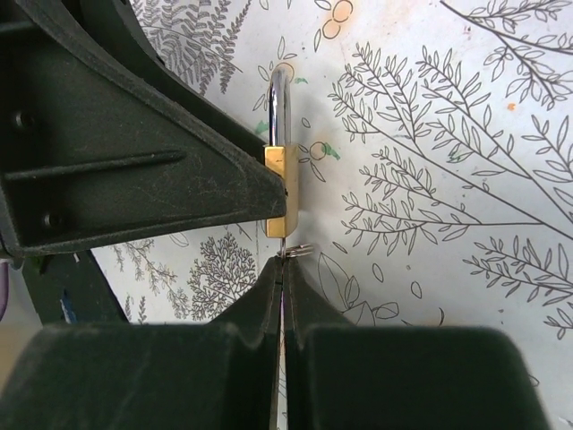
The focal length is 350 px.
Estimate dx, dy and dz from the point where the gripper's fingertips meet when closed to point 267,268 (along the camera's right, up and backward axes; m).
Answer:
(-0.006, 0.001, 0.022)

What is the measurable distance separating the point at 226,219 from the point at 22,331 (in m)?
0.419

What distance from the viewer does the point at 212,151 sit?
10.9cm

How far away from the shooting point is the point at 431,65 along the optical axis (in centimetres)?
12.3

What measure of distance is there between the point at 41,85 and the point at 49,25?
0.062ft

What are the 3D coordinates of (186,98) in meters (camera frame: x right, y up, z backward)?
(-0.042, 0.050, -0.145)

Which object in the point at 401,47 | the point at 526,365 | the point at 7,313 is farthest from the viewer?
the point at 7,313

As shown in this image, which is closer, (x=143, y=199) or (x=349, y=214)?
(x=143, y=199)

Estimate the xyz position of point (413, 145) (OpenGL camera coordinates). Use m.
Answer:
(0.046, 0.027, -0.127)

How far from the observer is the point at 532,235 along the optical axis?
105 mm

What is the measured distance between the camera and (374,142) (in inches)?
5.37

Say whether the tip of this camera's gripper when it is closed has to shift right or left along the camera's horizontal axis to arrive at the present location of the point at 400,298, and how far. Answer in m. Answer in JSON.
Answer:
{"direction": "right", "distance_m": 0.043}

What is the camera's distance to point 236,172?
0.362 feet

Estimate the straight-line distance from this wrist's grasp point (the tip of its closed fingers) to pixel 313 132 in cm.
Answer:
5.9

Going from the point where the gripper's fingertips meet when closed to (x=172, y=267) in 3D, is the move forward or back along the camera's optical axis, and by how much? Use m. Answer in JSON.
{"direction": "forward", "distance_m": 0.067}

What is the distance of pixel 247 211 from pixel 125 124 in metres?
0.045

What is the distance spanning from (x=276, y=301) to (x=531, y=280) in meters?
0.077

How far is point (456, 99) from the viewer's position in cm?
11.8

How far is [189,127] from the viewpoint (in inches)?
4.15

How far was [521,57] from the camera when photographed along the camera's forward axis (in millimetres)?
107

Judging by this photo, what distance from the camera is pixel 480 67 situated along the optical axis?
0.374ft

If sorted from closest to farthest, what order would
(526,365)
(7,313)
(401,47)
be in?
1. (526,365)
2. (401,47)
3. (7,313)

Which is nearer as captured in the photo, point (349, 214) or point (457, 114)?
point (457, 114)

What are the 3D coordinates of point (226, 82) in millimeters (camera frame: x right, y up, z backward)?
(-32, 73, -188)

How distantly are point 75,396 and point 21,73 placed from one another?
10.7 centimetres

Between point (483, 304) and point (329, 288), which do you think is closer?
point (483, 304)

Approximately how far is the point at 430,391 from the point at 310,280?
12.5 cm
